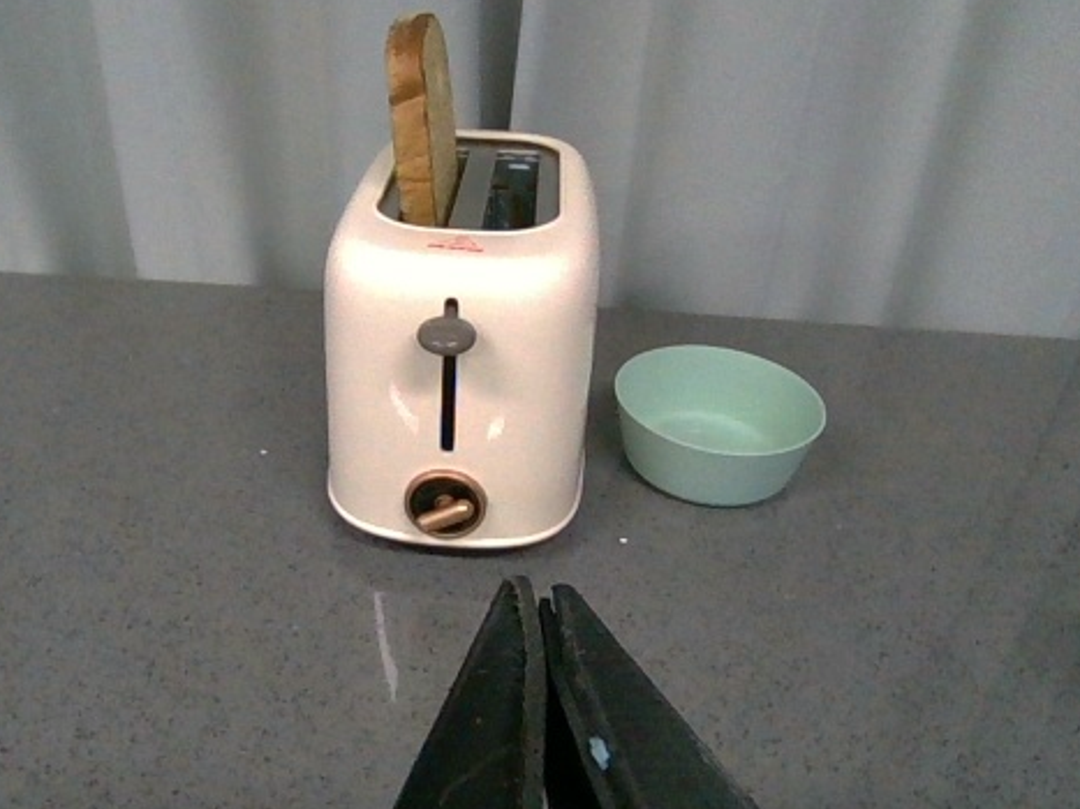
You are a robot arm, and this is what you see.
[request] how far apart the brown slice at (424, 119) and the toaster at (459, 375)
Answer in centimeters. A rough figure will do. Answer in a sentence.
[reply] The actual distance between the brown slice at (424, 119) and the toaster at (459, 375) is close to 13 centimeters.
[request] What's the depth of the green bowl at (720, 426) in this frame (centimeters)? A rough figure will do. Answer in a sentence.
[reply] In this image, the depth of the green bowl at (720, 426) is roughly 59 centimeters.
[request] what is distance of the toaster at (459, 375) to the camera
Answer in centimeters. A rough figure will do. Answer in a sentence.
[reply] Seen from the camera, the toaster at (459, 375) lies at a depth of 40 centimeters.
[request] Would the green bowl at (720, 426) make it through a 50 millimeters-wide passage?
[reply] No
